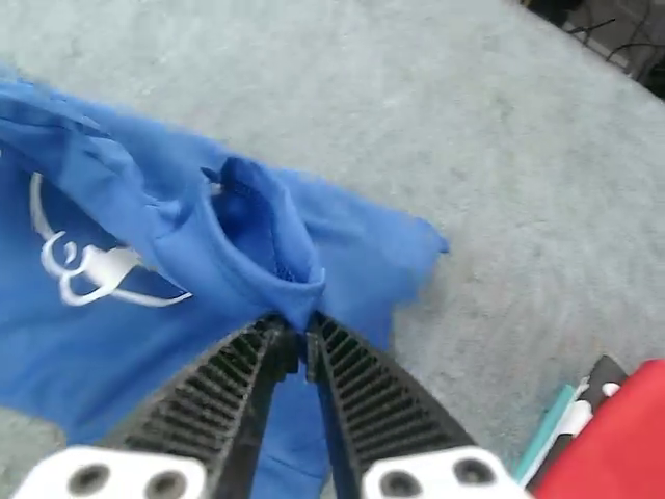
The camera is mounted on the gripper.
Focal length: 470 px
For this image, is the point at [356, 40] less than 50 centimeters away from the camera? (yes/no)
Yes.
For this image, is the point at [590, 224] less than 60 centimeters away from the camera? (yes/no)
Yes.
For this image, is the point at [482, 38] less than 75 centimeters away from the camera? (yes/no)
Yes.
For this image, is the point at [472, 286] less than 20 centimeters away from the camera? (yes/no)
No.
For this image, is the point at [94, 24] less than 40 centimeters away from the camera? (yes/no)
Yes.
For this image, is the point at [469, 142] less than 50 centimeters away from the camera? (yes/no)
Yes.
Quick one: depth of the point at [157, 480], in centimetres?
7.2 centimeters.
